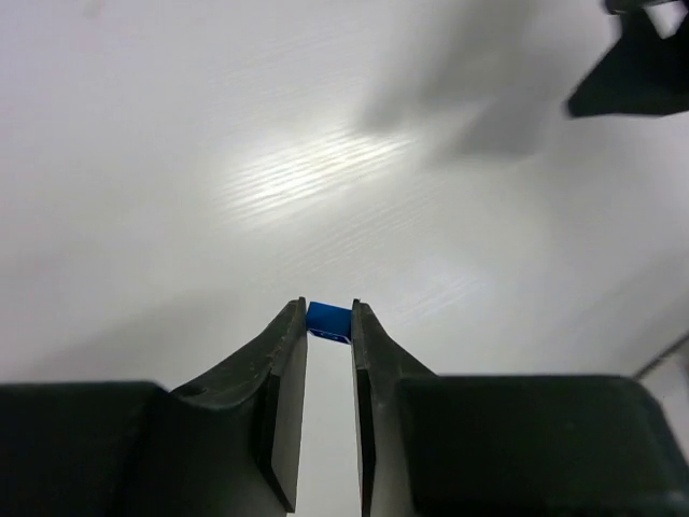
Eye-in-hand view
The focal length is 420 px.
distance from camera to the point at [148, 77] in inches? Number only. 10.5
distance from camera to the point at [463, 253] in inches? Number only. 14.2
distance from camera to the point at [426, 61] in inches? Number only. 13.3
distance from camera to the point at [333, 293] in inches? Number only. 12.6
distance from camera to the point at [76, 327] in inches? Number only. 10.3
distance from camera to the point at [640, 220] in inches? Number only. 17.3
